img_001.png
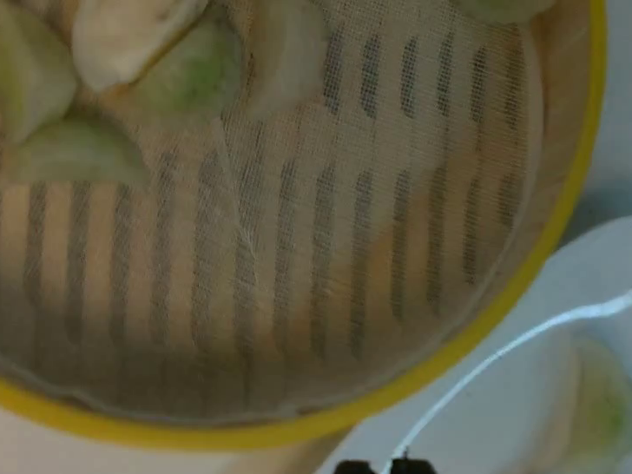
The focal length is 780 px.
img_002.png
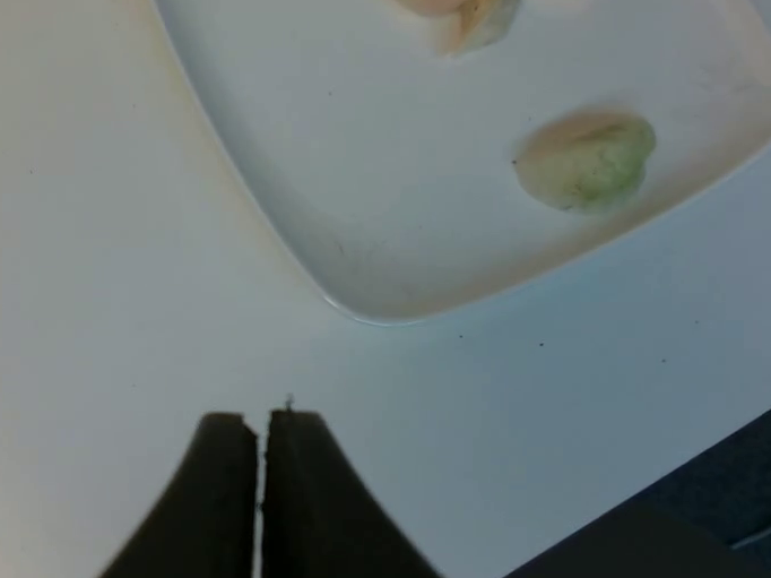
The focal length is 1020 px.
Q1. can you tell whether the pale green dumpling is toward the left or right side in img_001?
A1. Left.

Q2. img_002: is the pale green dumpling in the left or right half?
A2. Right.

